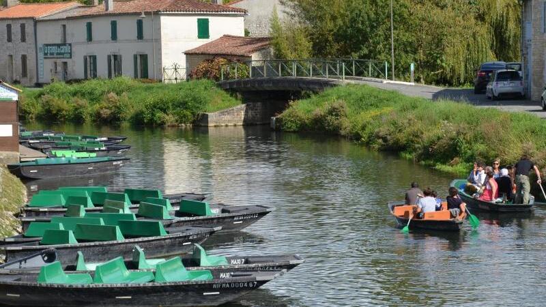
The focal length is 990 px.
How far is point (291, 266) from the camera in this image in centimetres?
2098

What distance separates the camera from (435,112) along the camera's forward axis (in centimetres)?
4650

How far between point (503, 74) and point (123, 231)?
35604 mm

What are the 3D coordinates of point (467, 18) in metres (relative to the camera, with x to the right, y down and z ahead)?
(13.66, -9.50, 69.44)

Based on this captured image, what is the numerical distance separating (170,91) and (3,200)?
4155cm

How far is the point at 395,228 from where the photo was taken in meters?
28.5

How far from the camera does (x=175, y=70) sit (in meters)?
78.5

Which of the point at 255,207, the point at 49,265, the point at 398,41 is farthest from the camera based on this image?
the point at 398,41

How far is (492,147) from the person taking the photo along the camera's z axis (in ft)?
126

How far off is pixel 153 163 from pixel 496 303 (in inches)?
1098

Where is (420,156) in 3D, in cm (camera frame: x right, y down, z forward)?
(651, 14, 4362)

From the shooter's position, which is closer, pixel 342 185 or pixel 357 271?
pixel 357 271

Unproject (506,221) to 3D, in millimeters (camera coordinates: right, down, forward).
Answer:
(6896, 2003, 29219)

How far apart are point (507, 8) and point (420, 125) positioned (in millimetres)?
25436

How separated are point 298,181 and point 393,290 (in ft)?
57.3

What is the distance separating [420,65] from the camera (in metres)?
69.7

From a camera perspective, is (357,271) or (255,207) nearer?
(357,271)

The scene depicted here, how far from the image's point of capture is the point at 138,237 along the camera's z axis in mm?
24266

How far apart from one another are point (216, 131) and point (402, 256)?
39.9 metres

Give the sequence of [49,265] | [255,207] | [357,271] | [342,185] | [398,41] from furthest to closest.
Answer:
[398,41], [342,185], [255,207], [357,271], [49,265]

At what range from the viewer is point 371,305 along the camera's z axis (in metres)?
20.8

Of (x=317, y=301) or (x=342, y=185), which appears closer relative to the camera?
(x=317, y=301)

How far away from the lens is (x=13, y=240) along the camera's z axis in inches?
920
